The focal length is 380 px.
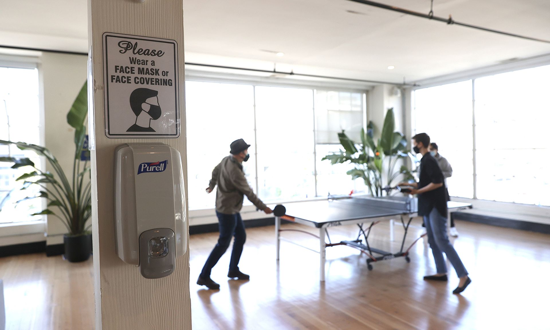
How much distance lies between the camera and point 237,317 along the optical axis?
3.35m

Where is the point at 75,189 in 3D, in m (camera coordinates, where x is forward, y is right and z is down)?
(5.69, -2.96, 0.36)

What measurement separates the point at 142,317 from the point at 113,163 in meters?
0.54

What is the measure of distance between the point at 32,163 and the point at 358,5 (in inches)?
172

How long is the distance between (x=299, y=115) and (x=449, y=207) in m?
4.08

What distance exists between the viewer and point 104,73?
127cm

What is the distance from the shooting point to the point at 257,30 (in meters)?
4.68

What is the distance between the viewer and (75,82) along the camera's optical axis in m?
5.72

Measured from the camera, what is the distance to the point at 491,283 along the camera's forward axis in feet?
13.4

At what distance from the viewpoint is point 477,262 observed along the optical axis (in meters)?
4.88

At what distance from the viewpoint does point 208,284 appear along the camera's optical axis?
13.4 feet

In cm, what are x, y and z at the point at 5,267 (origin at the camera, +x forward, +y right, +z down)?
(502, -354, 134)

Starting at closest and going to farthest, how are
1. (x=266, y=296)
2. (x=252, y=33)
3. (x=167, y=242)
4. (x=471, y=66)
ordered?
1. (x=167, y=242)
2. (x=266, y=296)
3. (x=252, y=33)
4. (x=471, y=66)

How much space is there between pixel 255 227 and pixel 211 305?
155 inches

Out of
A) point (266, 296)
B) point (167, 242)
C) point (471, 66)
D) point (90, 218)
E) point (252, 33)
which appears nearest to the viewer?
point (167, 242)

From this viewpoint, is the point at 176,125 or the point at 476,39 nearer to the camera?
the point at 176,125

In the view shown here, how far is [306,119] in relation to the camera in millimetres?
8352

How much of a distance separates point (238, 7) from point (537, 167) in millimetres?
5947

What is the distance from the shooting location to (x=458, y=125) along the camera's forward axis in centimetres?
798

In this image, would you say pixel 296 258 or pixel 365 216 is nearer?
pixel 365 216

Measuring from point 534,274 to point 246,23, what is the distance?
14.3 ft

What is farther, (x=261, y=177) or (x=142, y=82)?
(x=261, y=177)

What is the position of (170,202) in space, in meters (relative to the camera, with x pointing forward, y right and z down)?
(1.25, -0.34, 0.12)
